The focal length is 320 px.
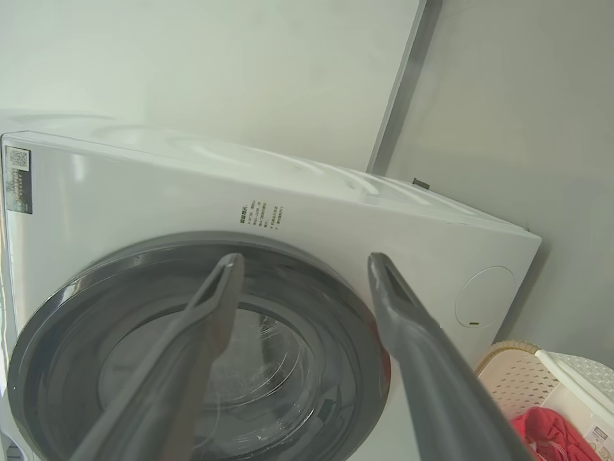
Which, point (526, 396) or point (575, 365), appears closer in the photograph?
point (575, 365)

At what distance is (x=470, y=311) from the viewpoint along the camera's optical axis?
0.469 meters

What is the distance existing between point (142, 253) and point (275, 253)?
14.3 cm

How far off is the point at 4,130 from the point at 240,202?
228 mm

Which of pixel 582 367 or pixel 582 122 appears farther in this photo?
pixel 582 122

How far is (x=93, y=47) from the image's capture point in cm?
71.9

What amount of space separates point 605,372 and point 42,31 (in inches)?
44.84

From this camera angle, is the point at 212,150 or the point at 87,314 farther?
the point at 212,150

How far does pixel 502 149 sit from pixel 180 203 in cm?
59.3

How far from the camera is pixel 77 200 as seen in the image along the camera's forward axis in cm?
33.2

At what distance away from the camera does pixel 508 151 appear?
595 millimetres

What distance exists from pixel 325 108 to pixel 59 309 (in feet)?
2.421

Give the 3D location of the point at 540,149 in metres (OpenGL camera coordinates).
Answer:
(0.399, 0.139, -0.527)

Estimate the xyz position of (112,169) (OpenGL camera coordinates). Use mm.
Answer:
(-200, 62, -333)

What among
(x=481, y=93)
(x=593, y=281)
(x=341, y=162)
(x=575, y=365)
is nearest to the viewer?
(x=575, y=365)

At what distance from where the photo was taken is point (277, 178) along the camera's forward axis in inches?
15.73

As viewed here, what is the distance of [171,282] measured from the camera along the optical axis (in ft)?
1.182

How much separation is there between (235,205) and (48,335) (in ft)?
0.812

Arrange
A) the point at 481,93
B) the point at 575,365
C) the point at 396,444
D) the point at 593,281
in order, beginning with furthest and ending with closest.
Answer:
the point at 481,93
the point at 396,444
the point at 593,281
the point at 575,365

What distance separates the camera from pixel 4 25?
0.675 metres

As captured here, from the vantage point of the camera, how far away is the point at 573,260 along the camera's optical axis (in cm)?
43.8

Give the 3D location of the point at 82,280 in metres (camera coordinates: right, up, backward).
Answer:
(-0.245, -0.055, -0.343)

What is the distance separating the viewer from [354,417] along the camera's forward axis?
46.4cm
